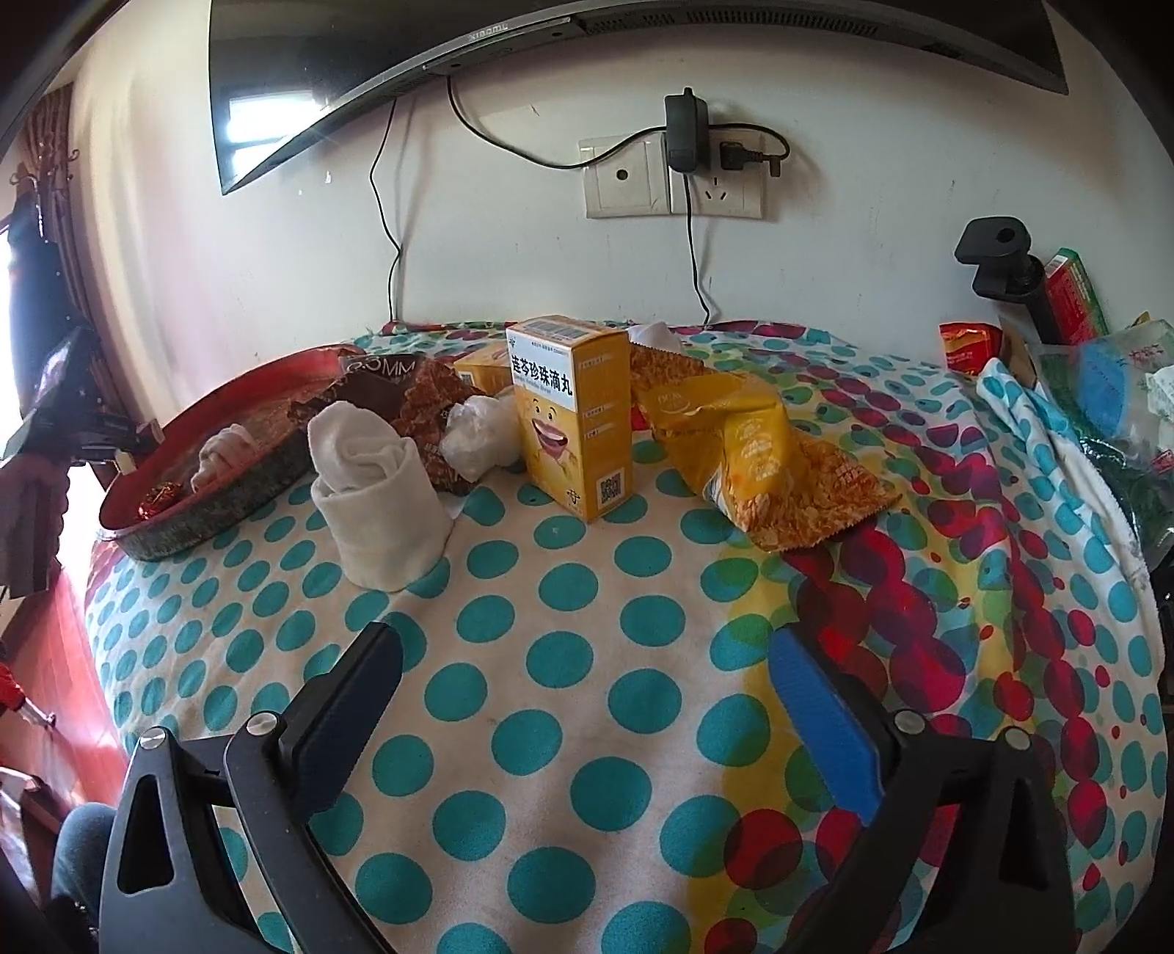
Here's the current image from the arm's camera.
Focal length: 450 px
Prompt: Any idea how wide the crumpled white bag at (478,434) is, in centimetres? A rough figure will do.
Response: 4 centimetres

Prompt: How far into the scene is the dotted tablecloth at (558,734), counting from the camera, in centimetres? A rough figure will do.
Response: 13 centimetres

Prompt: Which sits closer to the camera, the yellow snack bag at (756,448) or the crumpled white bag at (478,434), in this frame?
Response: the yellow snack bag

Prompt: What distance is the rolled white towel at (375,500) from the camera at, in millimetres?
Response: 168 millimetres

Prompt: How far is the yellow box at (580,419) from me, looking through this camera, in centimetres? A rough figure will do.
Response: 18 centimetres

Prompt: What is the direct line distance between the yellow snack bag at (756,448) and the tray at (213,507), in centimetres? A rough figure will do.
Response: 32 centimetres

